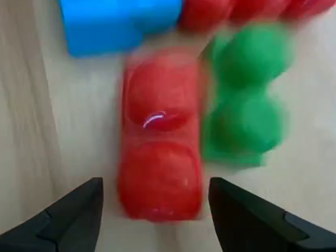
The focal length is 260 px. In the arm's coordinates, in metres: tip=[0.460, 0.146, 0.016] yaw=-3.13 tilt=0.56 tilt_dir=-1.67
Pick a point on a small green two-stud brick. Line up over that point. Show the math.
Small green two-stud brick: pixel (243, 100)
Going straight down, the gripper lands at: (156, 185)
Gap right in the image ≈ 0.034 m
Gap up in the image ≈ 0.034 m
Image right, in the arm's axes = (cos(yaw), sin(yaw)) = (cos(-3.13), sin(-3.13)) = (-1.000, -0.012)
Image up, in the arm's axes = (-sin(yaw), cos(yaw)) = (0.012, -1.000)
Move = gap right × image right + gap up × image up = 0.034 × (-1.000, -0.012) + 0.034 × (0.012, -1.000) = (-0.034, -0.034) m
Goal = tip + move = (0.460, 0.146) + (-0.034, -0.034) = (0.426, 0.112) m
Distance to move = √((-0.034)² + (-0.034)²) = 0.048 m
Lined up already (within 0.02 m)? 0.048 ≥ 0.02, so no
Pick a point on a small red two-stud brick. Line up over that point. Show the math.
Small red two-stud brick: pixel (161, 132)
Going straight down, the gripper lands at: (156, 185)
Gap right in the image ≈ 0.001 m
Gap up in the image ≈ 0.022 m
Image right, in the arm's axes = (cos(yaw), sin(yaw)) = (cos(-3.13), sin(-3.13)) = (-1.000, -0.012)
Image up, in the arm's axes = (-sin(yaw), cos(yaw)) = (0.012, -1.000)
Move = gap right × image right + gap up × image up = 0.001 × (-1.000, -0.012) + 0.022 × (0.012, -1.000) = (-0.001, -0.022) m
Goal = tip + move = (0.460, 0.146) + (-0.001, -0.022) = (0.459, 0.124) m
Distance to move = √((-0.001)² + (-0.022)²) = 0.022 m
Lined up already (within 0.02 m)? 0.022 ≥ 0.02, so no
